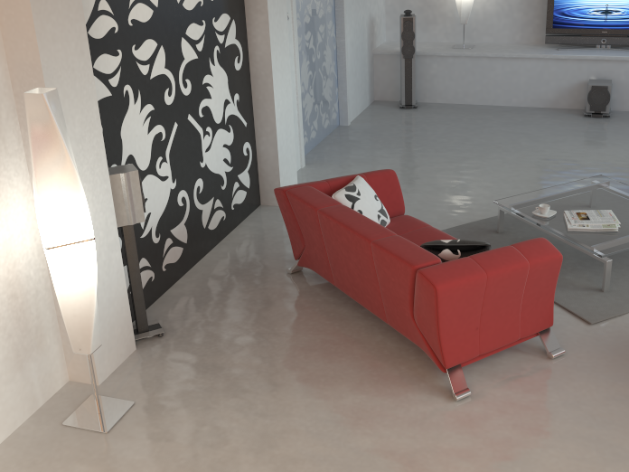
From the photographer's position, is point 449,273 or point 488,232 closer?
point 449,273

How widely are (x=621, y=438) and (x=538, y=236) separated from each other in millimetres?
2433

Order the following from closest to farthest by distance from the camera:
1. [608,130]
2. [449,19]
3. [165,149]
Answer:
1. [165,149]
2. [608,130]
3. [449,19]

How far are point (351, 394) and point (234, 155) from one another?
106 inches

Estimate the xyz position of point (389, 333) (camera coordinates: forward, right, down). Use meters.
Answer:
(5.00, 0.47, 0.60)

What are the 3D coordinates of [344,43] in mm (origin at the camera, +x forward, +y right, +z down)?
(8864, 338, -2141)

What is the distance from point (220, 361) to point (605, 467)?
2221 millimetres

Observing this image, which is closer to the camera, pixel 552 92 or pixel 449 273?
pixel 449 273

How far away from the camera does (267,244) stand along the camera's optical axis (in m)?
6.31

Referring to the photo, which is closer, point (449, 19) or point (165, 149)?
point (165, 149)

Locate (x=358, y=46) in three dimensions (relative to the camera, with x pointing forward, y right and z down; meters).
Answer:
(9.38, 0.52, -2.23)

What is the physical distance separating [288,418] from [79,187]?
1.61 meters

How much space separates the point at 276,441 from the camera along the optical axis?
4.10 metres

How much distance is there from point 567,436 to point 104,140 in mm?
3066

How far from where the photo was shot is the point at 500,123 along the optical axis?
904 centimetres

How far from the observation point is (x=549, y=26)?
951cm

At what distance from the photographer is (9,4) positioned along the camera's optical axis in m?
3.82

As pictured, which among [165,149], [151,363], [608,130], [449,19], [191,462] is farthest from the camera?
[449,19]

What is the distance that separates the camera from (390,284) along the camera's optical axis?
4492mm

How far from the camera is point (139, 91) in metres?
5.10

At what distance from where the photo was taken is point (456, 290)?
4.13m

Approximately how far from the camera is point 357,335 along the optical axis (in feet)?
16.4

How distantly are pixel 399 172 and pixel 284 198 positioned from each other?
2.58 meters
